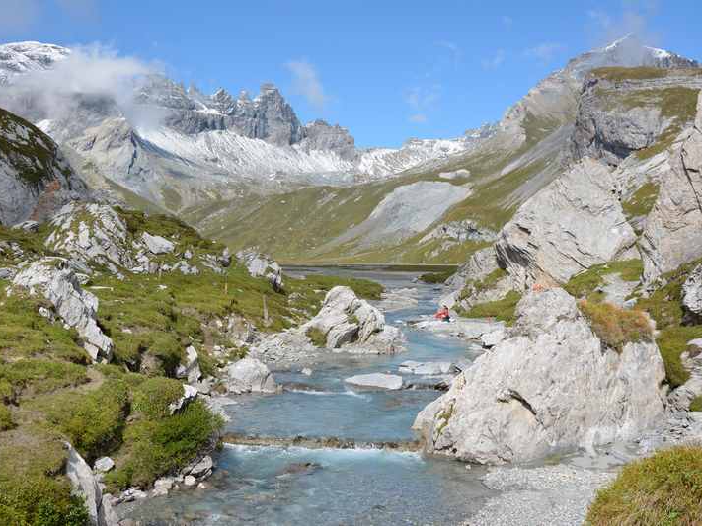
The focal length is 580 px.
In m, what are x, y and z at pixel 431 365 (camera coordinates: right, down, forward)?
(7.72, 9.79, 55.39)

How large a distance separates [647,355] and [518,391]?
9209mm

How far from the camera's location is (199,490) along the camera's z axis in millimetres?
26509

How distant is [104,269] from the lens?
7193 cm

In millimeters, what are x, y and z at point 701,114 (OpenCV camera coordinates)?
(35330, -14923, 58419)

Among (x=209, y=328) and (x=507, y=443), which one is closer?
(x=507, y=443)

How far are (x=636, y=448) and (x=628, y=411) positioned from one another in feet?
9.40

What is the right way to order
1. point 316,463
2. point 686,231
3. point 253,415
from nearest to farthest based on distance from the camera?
point 316,463 → point 253,415 → point 686,231

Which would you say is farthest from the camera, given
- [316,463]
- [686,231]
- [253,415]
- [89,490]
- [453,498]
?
[686,231]

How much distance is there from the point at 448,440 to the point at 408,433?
4.27m

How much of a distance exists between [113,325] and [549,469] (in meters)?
31.1

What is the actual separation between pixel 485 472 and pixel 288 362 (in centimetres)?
3229

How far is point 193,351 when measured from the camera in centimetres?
4714

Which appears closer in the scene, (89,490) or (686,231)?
(89,490)

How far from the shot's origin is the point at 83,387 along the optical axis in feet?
93.3

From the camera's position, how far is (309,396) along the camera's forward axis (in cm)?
4571

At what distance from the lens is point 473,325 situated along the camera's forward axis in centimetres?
7822

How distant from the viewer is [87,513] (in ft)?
63.2

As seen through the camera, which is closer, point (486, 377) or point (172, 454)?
point (172, 454)

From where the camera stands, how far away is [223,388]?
45340 millimetres

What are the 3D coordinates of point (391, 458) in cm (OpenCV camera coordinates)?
(222, 1071, 3185)

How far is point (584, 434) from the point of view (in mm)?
31285

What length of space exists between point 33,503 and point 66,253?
5904 centimetres
